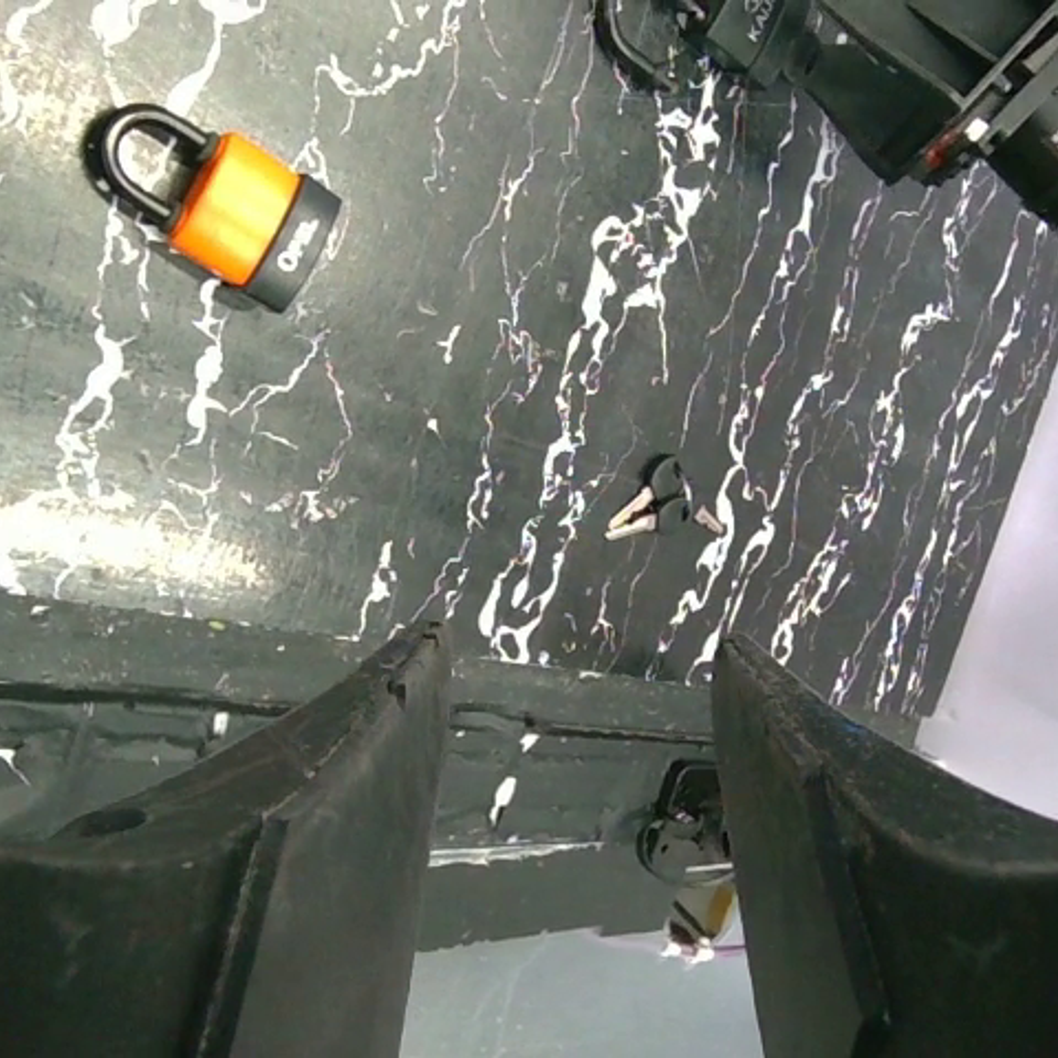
Tell me if the padlock seen at 247,221 is wider than 9 centimetres.
nope
